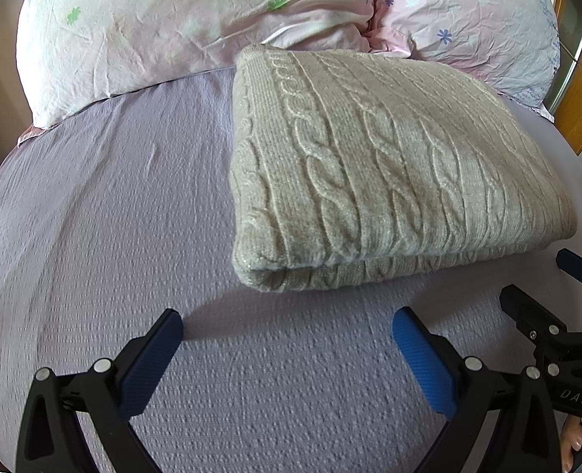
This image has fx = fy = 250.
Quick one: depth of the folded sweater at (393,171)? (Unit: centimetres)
9.0
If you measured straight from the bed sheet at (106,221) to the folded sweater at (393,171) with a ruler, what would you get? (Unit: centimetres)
16.6
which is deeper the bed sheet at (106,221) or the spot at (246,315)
bed sheet at (106,221)
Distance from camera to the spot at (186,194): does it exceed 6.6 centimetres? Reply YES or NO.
YES.
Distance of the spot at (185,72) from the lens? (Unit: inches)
9.3
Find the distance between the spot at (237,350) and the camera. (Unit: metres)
0.101
